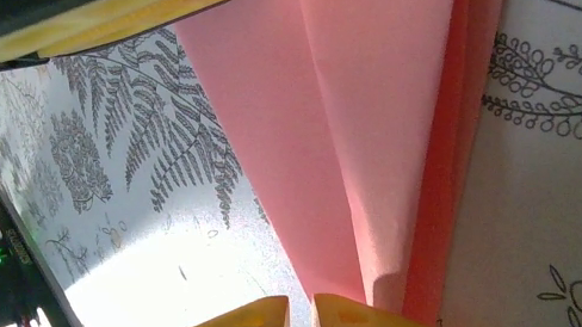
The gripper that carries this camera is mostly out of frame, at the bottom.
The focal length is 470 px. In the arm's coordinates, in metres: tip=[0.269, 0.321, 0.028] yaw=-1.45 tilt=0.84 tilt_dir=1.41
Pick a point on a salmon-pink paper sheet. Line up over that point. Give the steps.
Salmon-pink paper sheet: pixel (320, 65)
Going straight down, the gripper lands at: (350, 288)
Gap right in the image ~ -0.005 m
Gap up in the image ~ 0.049 m
Image right, in the arm's axes = (cos(yaw), sin(yaw)) = (cos(-1.45), sin(-1.45)) = (0.121, -0.993)
Image up, in the arm's axes = (-sin(yaw), cos(yaw)) = (0.993, 0.121)
Move = gap right * image right + gap up * image up = -0.005 * (0.121, -0.993) + 0.049 * (0.993, 0.121) = (0.048, 0.011) m
Target = tip + move = (0.269, 0.321) + (0.048, 0.011) = (0.317, 0.332) m
Length of the move = sqrt(0.048**2 + 0.011**2) = 0.049 m
Lined up to begin with (within 0.02 m)? 0.049 >= 0.02, so no
